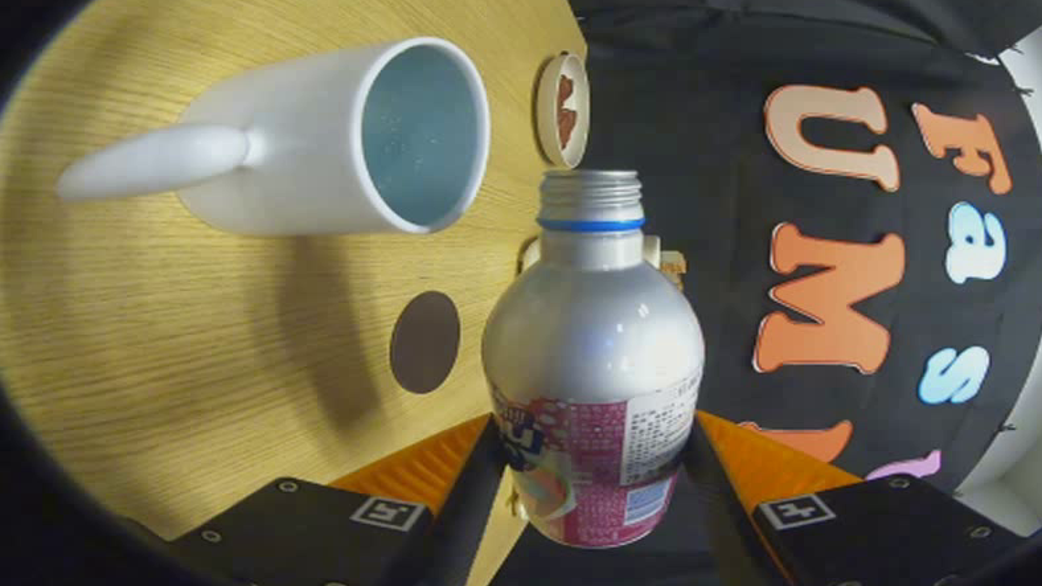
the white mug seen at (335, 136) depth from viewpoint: 9 cm
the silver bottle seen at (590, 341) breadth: 6 cm
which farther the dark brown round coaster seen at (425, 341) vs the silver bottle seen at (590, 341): the dark brown round coaster
